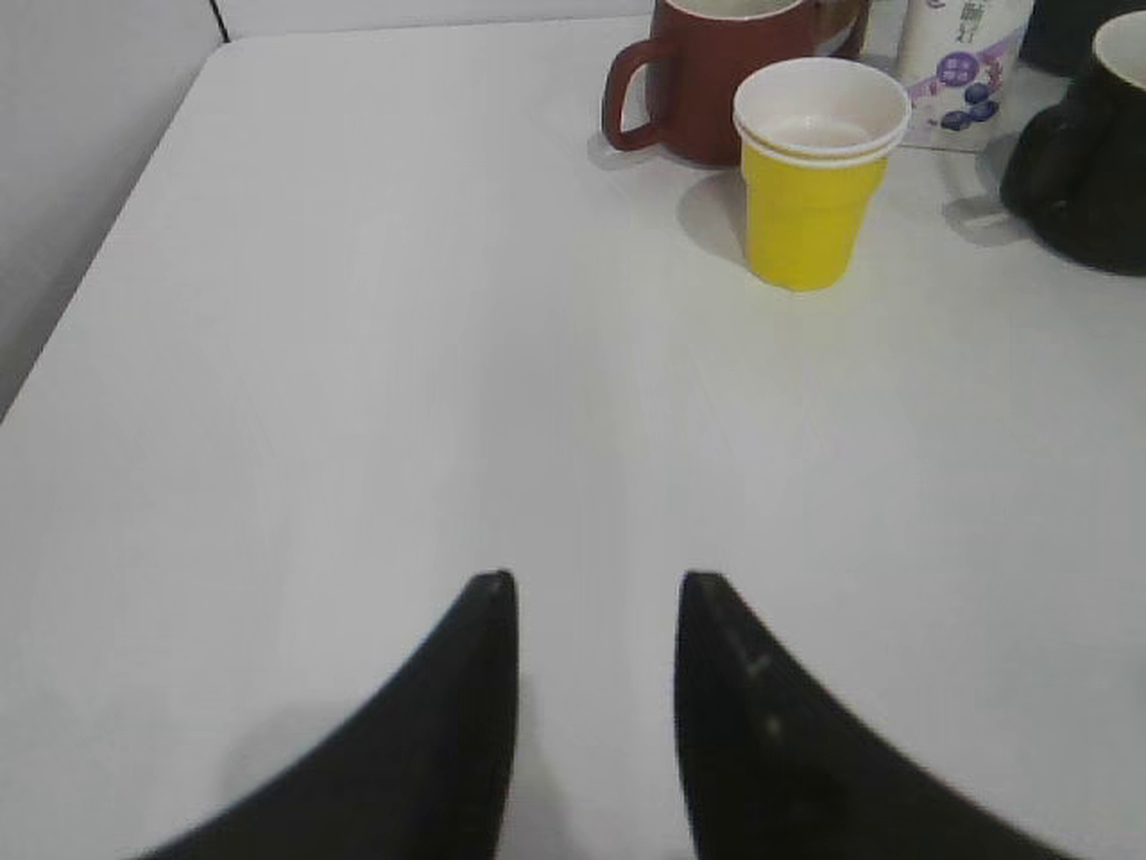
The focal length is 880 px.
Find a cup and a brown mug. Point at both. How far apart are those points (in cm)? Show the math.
Cup: at (821, 120), depth: about 40.4 cm
Brown mug: at (706, 45), depth: about 43.4 cm
Difference across the image: about 6.7 cm
Depth difference = 43.4 - 40.4 = 3.0 cm
Total distance = sqrt(difference across the image^2 + depth difference^2) = sqrt(6.7^2 + 3.0^2) = 7.3 cm
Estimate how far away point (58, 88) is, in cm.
48.3
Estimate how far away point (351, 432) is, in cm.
37.2
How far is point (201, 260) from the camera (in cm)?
45.6
